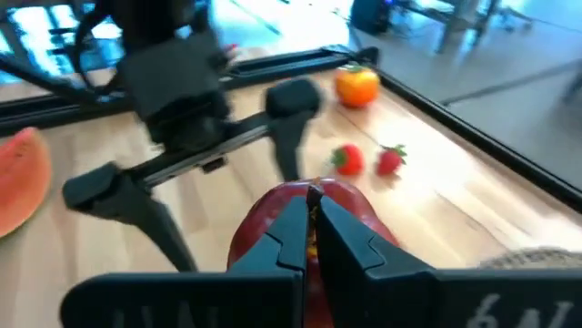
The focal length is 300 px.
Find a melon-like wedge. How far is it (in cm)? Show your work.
Position in the image: (25, 156)
Endpoints: (25, 128), (25, 220)
Apparent span = 220 - 128 = 92 px
True span ≈ 10.4 cm
Depth = focal length * true span / apparent span = 300 * 10.4 / 92 = 33.9 cm
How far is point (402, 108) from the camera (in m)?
0.531
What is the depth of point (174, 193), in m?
0.362
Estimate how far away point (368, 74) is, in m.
0.506
